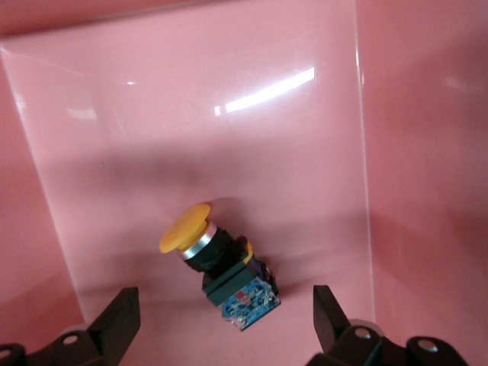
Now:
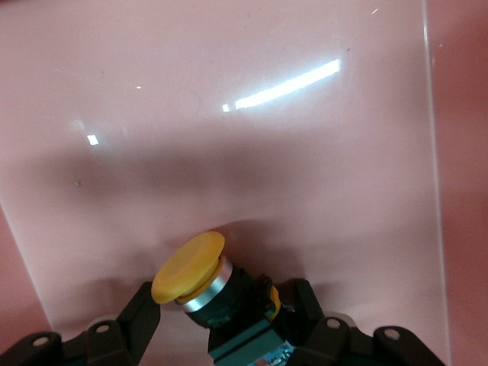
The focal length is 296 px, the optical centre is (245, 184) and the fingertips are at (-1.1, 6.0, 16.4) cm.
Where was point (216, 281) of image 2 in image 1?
[204, 236]
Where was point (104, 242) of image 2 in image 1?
[121, 221]
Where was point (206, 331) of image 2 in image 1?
[199, 277]
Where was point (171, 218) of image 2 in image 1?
[173, 198]
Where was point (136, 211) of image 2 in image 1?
[147, 194]
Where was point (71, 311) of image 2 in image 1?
[94, 279]
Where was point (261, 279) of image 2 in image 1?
[239, 239]
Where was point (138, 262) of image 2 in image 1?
[149, 235]
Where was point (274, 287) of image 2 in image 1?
[249, 242]
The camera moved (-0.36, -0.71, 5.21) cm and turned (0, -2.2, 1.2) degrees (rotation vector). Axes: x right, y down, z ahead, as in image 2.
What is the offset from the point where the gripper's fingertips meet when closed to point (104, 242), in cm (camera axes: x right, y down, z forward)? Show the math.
In image 1: (121, 221)
Lens distortion: small
With the camera's turn undone = (121, 221) rotated by (0, 2.2, -1.2) degrees = (135, 223)
Disparity in x = 135 - 104 = 31 px
Pixels from centre = 135 - 245 = -110 px
Depth = (focal length · move right - pixels from centre · move ahead) / disparity = (296 · (-0.36) - (-110) · 5.21) / 31 = (-106.56 - (-573.1)) / 31 = 466.54 / 31 = 15.0 cm
Right of the camera = (x - centre x) · depth / focal length = (104 - 245) · 15.0 / 296 = -7.1 cm
Down from the camera = (y - centre y) · depth / focal length = (242 - 184) · 15.0 / 296 = 2.9 cm
From the fingertips = (right, down, depth) - fingertips = (-7.1, 2.9, 15.0) - (-1.1, 6.0, 16.4) = (-6.0, -3.1, -1.4) cm
Would closing now pinch that exact spot? no
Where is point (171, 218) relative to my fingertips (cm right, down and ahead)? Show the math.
In image 1: (173, 198)
Lens distortion: small
With the camera's turn undone = (173, 198) rotated by (0, 2.2, -1.2) degrees = (185, 199)
Disparity in y = 199 - 218 = -19 px
Pixels from centre = 199 - 184 = 15 px
Depth = (focal length · move down - pixels from centre · move ahead) / disparity = (296 · (-0.71) - 15 · 5.21) / (-19) = (-210.16 - 78.15) / (-19) = -288.31 / (-19) = 15.2 cm
Right of the camera = (x - centre x) · depth / focal length = (171 - 245) · 15.2 / 296 = -3.8 cm
Down from the camera = (y - centre y) · depth / focal length = (218 - 184) · 15.2 / 296 = 1.7 cm
From the fingertips = (right, down, depth) - fingertips = (-3.8, 1.7, 15.2) - (-1.1, 6.0, 16.4) = (-2.7, -4.3, -1.2) cm
Would closing now pinch that exact spot? no
